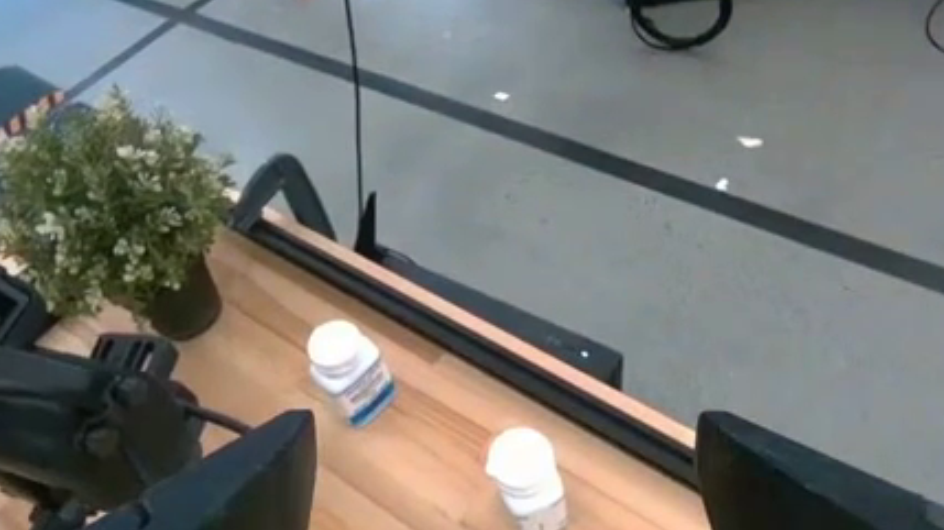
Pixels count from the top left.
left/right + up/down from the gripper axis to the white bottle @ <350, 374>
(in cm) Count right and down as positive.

-8.0, 16.8

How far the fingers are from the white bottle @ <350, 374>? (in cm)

41.8

